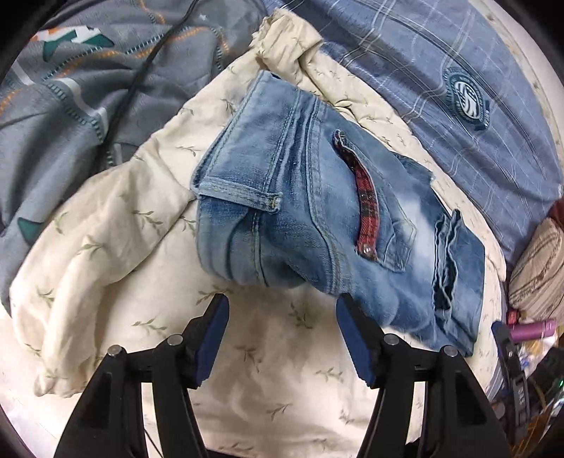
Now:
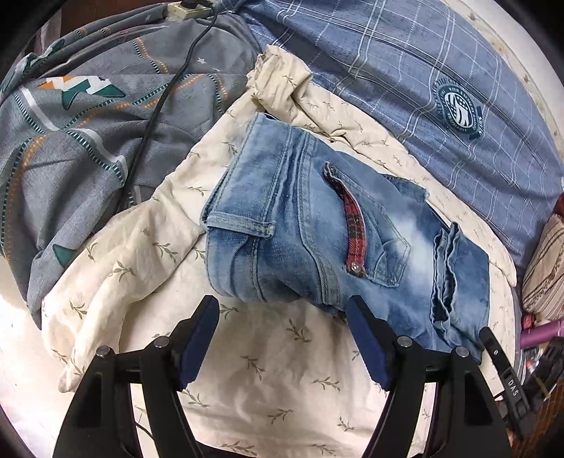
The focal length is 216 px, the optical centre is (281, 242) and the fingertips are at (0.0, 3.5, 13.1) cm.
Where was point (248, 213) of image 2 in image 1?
[248, 181]
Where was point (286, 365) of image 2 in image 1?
[286, 355]
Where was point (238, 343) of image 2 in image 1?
[233, 332]
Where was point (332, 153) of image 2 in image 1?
[343, 122]
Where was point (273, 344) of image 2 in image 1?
[273, 332]
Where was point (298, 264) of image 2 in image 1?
[307, 246]
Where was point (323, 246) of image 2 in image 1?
[333, 224]
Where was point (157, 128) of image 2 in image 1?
[146, 79]
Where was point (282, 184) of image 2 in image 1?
[289, 150]
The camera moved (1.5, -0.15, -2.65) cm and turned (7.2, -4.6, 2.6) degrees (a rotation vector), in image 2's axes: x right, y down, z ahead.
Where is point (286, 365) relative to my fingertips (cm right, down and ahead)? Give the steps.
Same point in image 1: (286, 355)
Lens distortion: too large to triangulate
Estimated depth ≈ 15.7 cm
Right of the camera ≈ 0.5 cm
Down from the camera ≈ 10.2 cm
Offset = (right, down, depth) - fingertips = (0.5, 10.2, 15.7) - (0.0, 3.5, 13.1) = (0.5, 6.7, 2.6) cm
Is that point where the fingertips would close? no
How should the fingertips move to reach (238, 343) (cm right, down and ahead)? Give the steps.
Same point in image 1: (233, 332)
Lens distortion: too large to triangulate
Estimated depth ≈ 15.6 cm
Right of the camera ≈ -3.4 cm
Down from the camera ≈ 8.1 cm
Offset = (right, down, depth) - fingertips = (-3.4, 8.1, 15.6) - (0.0, 3.5, 13.1) = (-3.4, 4.6, 2.5) cm
Is that point where the fingertips would close? no
